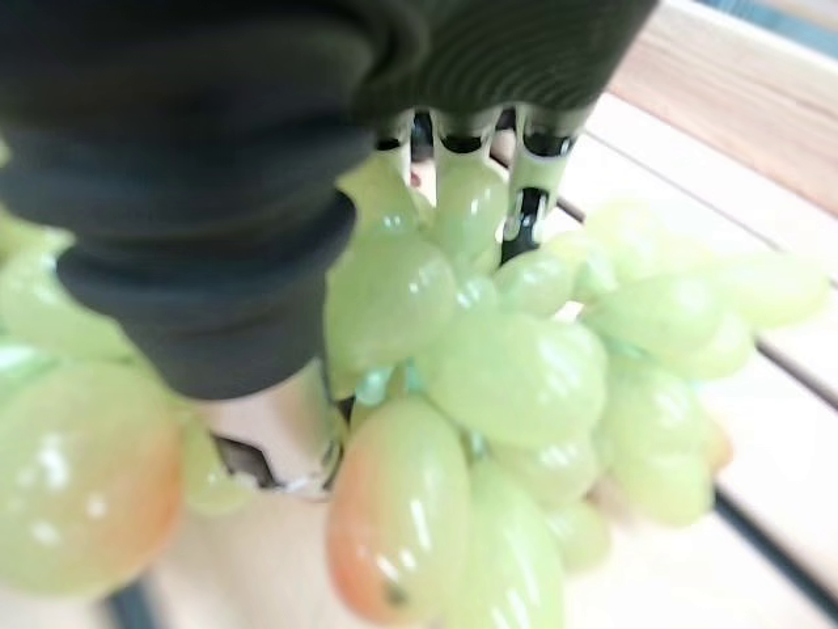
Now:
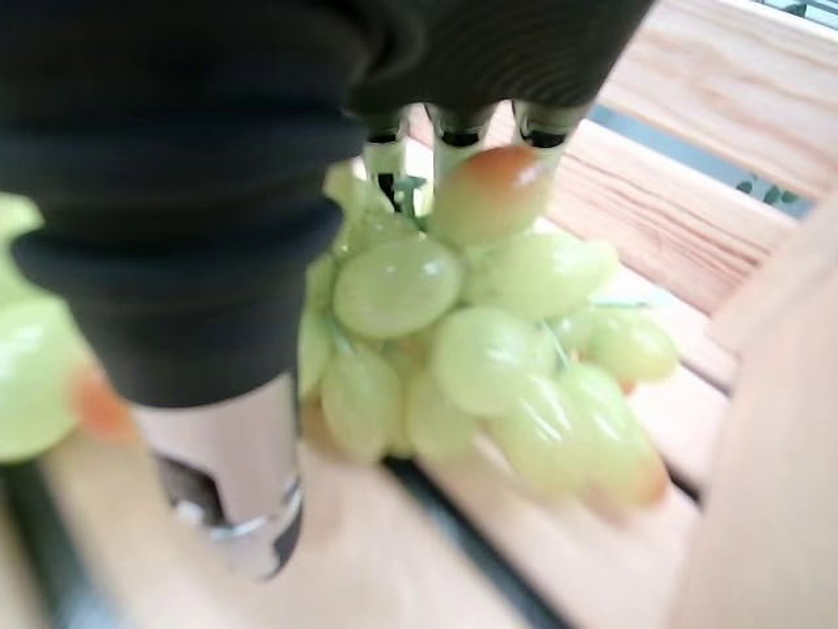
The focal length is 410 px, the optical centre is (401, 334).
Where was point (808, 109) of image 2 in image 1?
out of view
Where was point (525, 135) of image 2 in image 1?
on the gripper
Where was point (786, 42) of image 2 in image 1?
out of view
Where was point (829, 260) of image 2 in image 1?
out of view
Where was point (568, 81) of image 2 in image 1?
on the gripper
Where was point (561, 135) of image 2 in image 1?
on the gripper
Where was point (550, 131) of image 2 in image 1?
on the gripper
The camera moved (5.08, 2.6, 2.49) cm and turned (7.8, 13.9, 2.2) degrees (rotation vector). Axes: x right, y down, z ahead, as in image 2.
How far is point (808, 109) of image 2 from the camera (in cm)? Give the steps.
Same point in image 1: out of view, so can't triangulate
Depth ≈ 18.6 cm
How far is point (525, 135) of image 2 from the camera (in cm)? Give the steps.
Same point in image 1: it moves with the camera, so can't triangulate
Depth ≈ 10.7 cm
